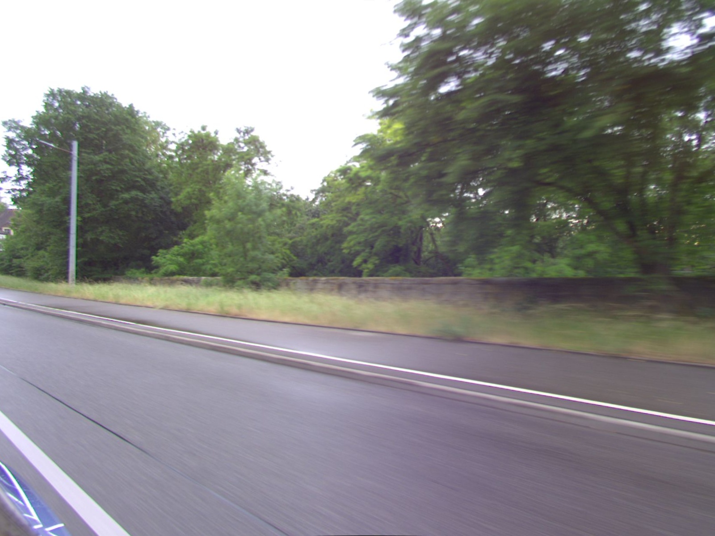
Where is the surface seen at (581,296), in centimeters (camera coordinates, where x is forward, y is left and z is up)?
(1168, -595, -73)

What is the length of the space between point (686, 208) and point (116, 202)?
112ft

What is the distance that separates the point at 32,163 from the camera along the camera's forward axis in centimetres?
3399

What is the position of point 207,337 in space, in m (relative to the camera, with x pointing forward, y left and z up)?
(9.82, 3.26, -1.48)

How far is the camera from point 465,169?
9975 millimetres

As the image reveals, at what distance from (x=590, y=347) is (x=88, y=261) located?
35.7m

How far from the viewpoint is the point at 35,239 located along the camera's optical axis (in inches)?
2042

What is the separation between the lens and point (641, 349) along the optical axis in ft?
22.0

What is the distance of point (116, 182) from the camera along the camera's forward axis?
3314 centimetres

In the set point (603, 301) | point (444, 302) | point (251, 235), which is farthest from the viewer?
point (251, 235)

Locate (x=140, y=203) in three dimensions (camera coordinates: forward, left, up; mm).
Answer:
(34202, 16297, 4701)

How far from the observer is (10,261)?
5280 centimetres

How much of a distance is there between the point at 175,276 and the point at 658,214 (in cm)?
2783

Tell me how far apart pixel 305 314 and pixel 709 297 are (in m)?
9.84

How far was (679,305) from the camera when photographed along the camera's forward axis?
927 centimetres

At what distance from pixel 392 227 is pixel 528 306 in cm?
1537

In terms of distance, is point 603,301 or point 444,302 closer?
point 603,301

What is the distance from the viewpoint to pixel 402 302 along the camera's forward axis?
14.4 meters

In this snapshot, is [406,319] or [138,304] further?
[138,304]

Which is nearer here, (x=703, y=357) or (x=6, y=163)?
(x=703, y=357)

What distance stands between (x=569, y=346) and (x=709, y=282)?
528 centimetres

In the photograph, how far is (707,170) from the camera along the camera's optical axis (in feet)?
30.3

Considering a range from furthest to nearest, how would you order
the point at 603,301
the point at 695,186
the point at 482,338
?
the point at 603,301, the point at 695,186, the point at 482,338
